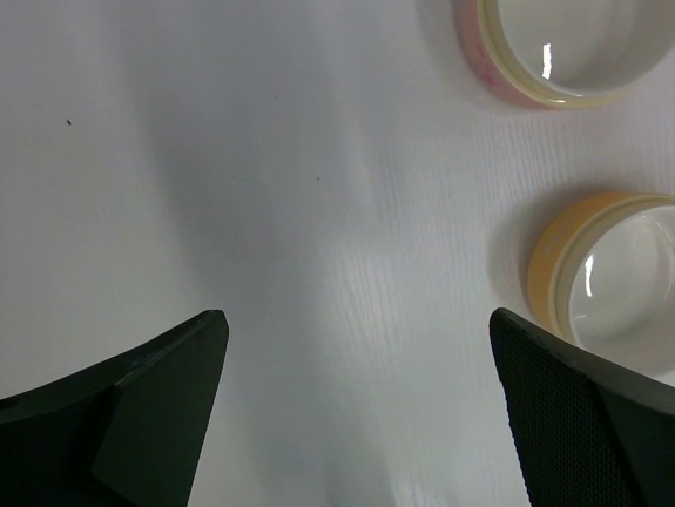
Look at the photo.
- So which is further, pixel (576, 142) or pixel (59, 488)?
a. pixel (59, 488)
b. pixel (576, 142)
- b. pixel (576, 142)
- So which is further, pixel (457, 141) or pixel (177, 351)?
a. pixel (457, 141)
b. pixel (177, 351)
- a. pixel (457, 141)
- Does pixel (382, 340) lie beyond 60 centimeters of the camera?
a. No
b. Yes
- a. No
